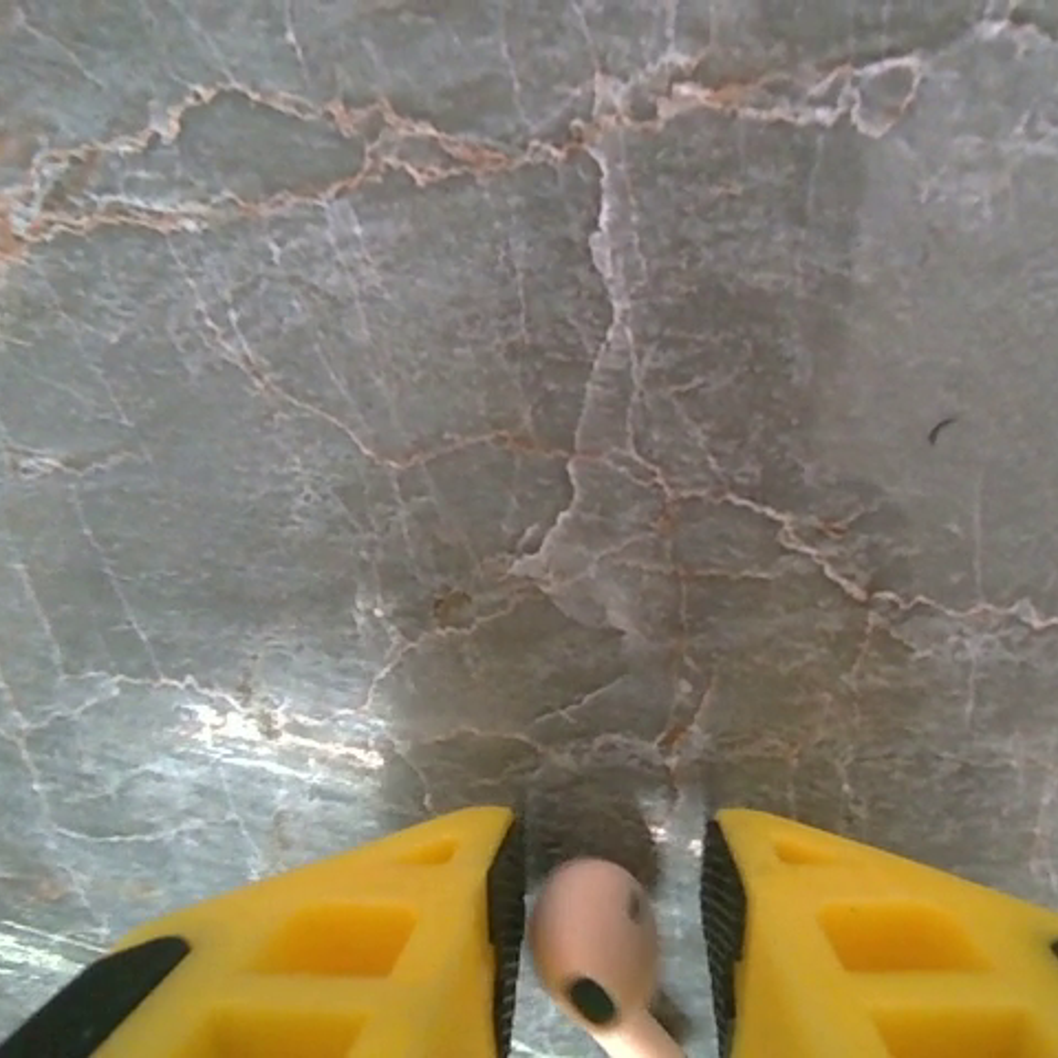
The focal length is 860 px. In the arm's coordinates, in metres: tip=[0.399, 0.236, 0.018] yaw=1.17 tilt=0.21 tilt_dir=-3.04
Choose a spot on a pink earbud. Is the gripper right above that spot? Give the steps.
Pink earbud: at (591, 926)
Spot straight below the gripper: (616, 845)
Gap right in the picture ~ -0.002 m
Gap up in the picture ~ -0.003 m
Picture right, in the arm's axes = (cos(yaw), sin(yaw)) = (cos(1.17), sin(1.17)) = (0.390, 0.921)
Picture up, in the arm's axes = (-sin(yaw), cos(yaw)) = (-0.921, 0.390)
Move = gap right * picture right + gap up * picture up = -0.002 * (0.390, 0.921) + (-0.003) * (-0.921, 0.390) = (0.002, -0.003) m
Target = tip + move = (0.399, 0.236) + (0.002, -0.003) = (0.401, 0.233) m
Length of the move = sqrt(0.002**2 + (-0.003)**2) = 0.004 m
Lined up (within 0.02 m)? 0.004 < 0.02, so yes
